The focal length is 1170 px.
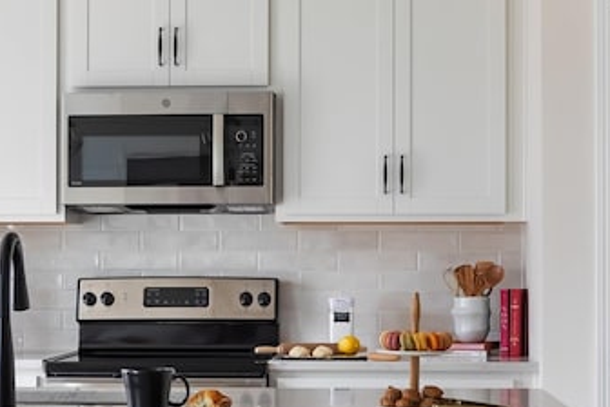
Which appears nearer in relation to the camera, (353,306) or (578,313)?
(578,313)

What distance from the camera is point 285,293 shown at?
14.5 ft

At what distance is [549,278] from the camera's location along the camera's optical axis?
370 cm

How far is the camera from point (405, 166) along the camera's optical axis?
4045 millimetres

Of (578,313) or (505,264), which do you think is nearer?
(578,313)

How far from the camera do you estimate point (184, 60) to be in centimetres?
412

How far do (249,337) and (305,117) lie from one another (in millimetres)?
854

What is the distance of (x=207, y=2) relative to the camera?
4.12 meters

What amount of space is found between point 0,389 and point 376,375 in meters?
1.74

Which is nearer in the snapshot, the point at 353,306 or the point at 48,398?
the point at 48,398

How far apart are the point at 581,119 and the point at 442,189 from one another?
0.55 meters

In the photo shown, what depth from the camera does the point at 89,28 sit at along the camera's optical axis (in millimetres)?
4139

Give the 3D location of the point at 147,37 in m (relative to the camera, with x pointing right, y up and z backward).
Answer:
(-0.55, 0.58, -4.13)

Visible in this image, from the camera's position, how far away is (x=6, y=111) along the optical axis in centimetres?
413

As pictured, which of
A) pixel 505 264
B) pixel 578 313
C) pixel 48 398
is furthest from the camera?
pixel 505 264

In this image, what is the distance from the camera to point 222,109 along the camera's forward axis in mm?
4046

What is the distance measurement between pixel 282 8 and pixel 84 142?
832 millimetres

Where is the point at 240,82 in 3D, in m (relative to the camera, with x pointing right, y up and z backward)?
(-0.23, 0.42, -4.11)

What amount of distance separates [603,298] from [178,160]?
150 centimetres

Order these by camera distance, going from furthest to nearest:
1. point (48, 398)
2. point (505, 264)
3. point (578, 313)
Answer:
point (505, 264) → point (578, 313) → point (48, 398)

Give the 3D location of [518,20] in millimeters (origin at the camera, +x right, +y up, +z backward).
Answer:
(729, 622, -4060)

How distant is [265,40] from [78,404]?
6.17 feet

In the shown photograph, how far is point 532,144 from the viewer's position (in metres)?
3.97
